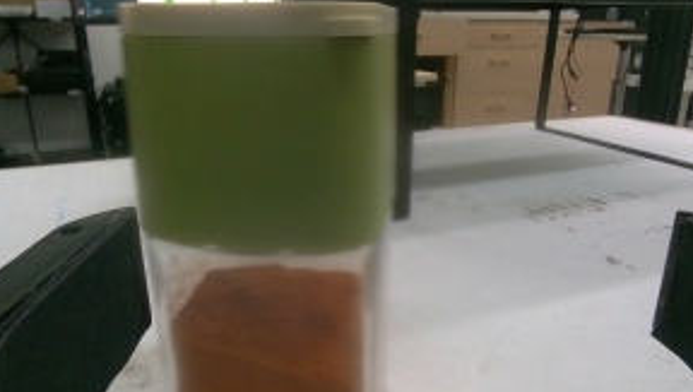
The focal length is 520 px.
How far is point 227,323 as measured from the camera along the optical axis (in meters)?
0.123

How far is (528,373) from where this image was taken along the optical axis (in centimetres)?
19.1

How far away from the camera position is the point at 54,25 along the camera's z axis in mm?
2763

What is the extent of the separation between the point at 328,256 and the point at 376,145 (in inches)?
1.05

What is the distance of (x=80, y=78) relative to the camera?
8.747 feet

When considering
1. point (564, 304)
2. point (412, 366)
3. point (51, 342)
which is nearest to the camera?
point (51, 342)

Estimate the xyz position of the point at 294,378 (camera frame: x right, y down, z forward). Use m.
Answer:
(-0.013, 0.044, 0.127)

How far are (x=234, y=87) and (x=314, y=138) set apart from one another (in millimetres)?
19

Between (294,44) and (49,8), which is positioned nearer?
(294,44)

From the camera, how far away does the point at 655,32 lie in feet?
4.682

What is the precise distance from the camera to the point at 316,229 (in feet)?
0.371

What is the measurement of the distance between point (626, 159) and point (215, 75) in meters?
0.478

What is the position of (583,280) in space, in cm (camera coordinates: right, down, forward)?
(11.8, 4.2, 26.0)

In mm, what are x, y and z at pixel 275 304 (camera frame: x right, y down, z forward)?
(-16, 25, 120)

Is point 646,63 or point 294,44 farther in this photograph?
point 646,63

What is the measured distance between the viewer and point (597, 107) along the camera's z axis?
225.1 cm

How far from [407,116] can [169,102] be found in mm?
220

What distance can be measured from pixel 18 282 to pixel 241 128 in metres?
0.052

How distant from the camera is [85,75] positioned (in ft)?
8.689

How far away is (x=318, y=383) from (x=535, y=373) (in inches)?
3.95

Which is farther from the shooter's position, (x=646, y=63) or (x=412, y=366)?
(x=646, y=63)

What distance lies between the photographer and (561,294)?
24.6 centimetres

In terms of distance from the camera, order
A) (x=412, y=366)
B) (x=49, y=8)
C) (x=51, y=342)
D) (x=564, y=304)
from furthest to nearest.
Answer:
(x=49, y=8), (x=564, y=304), (x=412, y=366), (x=51, y=342)
